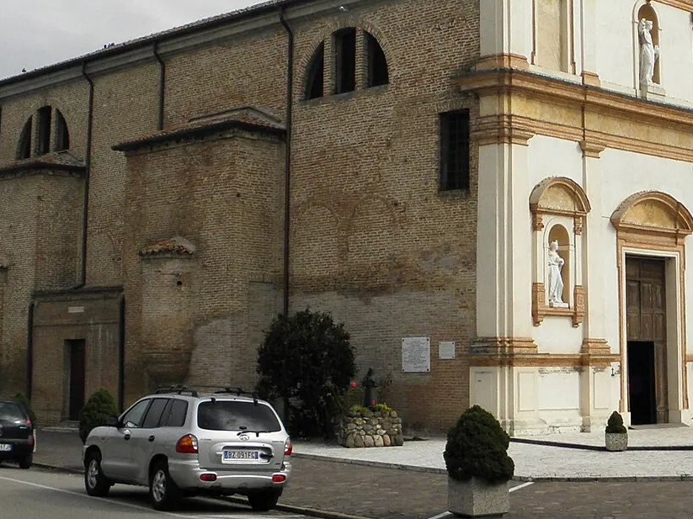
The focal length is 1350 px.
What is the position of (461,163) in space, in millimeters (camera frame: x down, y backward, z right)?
(-2153, -30369, 2571)

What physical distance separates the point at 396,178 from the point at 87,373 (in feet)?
38.6

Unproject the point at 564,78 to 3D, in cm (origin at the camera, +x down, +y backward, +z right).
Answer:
(-416, -3069, 501)

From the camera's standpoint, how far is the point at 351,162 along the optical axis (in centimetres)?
3298

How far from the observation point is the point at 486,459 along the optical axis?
17.0 m

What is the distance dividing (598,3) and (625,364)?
869 cm

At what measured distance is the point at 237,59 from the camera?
37018 mm

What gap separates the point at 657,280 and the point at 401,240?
6797mm

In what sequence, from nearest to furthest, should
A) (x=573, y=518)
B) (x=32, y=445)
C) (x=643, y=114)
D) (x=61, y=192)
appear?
(x=573, y=518) < (x=32, y=445) < (x=643, y=114) < (x=61, y=192)

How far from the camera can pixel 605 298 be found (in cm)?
3125

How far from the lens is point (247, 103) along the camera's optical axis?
120 ft

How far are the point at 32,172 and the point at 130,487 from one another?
67.8 ft

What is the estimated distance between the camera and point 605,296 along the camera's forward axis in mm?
31249

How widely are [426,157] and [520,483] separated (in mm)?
11219

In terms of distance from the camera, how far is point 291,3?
34762 mm

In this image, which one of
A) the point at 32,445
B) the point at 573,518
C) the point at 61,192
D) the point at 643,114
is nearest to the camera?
the point at 573,518

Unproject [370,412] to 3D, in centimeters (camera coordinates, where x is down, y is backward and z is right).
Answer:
(319, -2909, 55)

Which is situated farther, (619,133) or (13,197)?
(13,197)

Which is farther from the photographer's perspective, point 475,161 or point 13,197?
point 13,197

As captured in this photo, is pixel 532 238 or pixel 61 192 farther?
pixel 61 192

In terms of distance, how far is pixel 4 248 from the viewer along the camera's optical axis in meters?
42.3

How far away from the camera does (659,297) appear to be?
1310 inches

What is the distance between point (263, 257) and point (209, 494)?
14557 mm
